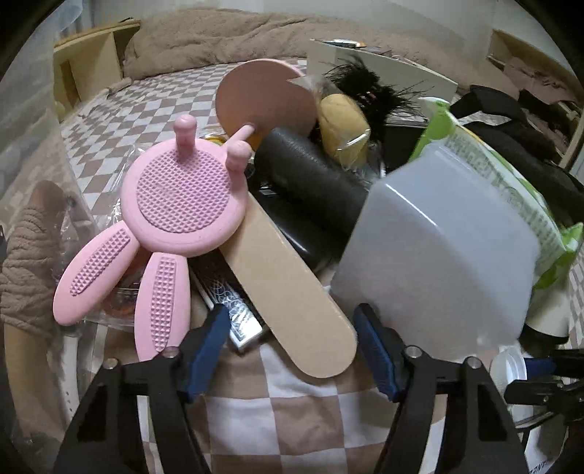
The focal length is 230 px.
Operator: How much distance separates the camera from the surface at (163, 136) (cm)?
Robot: approximately 27.6 centimetres
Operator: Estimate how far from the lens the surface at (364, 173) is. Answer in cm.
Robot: approximately 16.1 centimetres
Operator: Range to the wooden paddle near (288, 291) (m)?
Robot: approximately 0.114 metres
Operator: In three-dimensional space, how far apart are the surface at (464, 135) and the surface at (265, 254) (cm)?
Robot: approximately 14.9 centimetres
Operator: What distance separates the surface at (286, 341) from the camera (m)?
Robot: approximately 0.110 metres
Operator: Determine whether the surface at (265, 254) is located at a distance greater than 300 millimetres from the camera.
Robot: no
